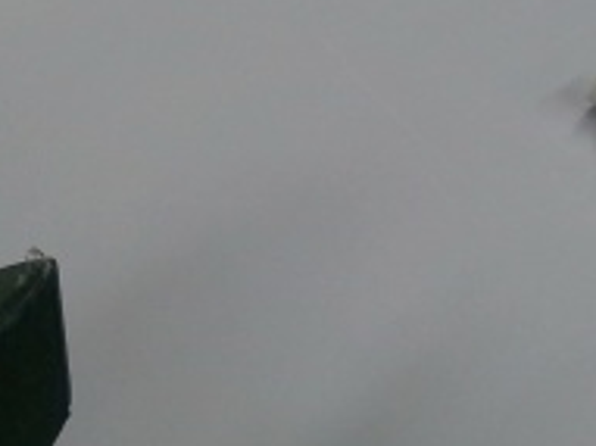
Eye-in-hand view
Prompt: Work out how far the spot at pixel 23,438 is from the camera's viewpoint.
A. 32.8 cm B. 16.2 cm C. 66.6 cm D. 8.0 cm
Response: D

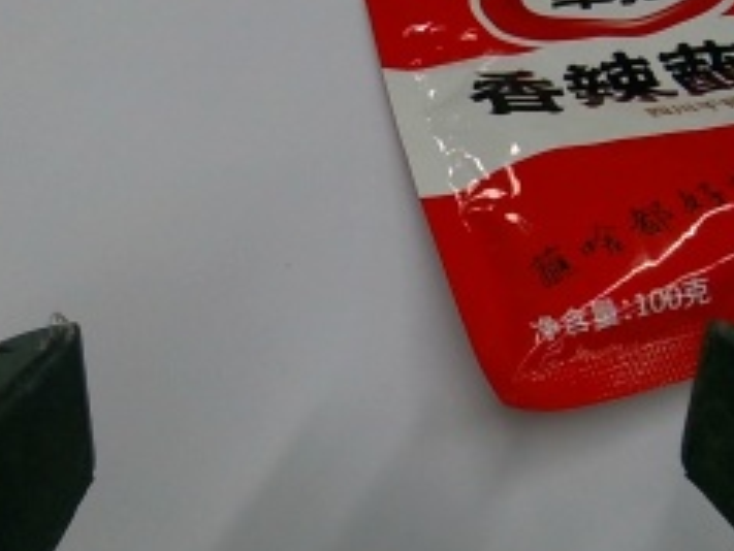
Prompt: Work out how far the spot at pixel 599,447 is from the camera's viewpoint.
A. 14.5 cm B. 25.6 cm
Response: A

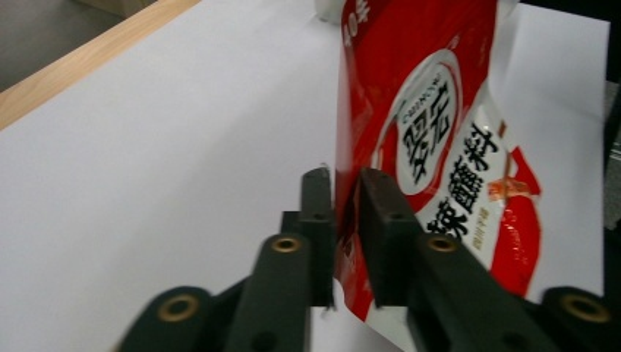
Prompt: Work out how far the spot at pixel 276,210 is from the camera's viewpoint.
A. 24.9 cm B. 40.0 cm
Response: A

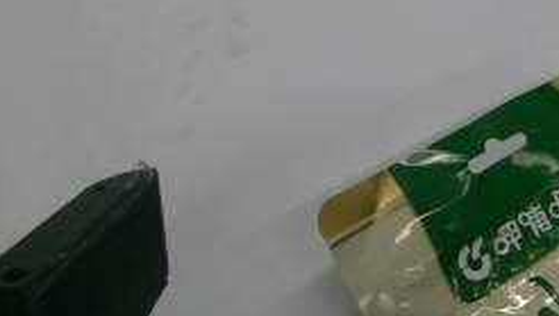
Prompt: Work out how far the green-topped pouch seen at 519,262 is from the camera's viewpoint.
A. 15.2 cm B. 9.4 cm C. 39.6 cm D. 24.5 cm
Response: A

